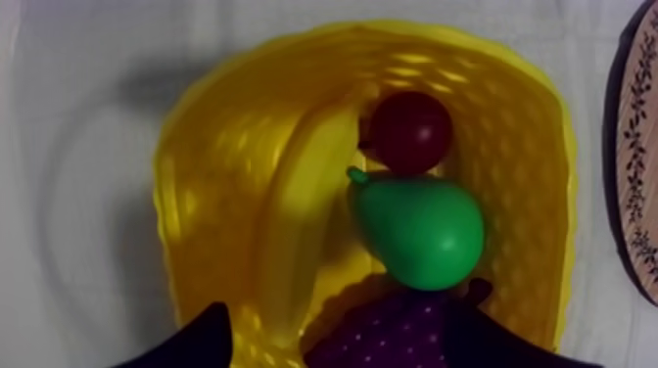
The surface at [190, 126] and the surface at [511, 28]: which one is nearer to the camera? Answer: surface at [190, 126]
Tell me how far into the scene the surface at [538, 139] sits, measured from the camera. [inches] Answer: 6.3
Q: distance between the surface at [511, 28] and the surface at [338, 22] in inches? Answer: 5.0
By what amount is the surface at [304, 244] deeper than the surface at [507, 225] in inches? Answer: 1.2
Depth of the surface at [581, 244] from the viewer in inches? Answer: 10.3
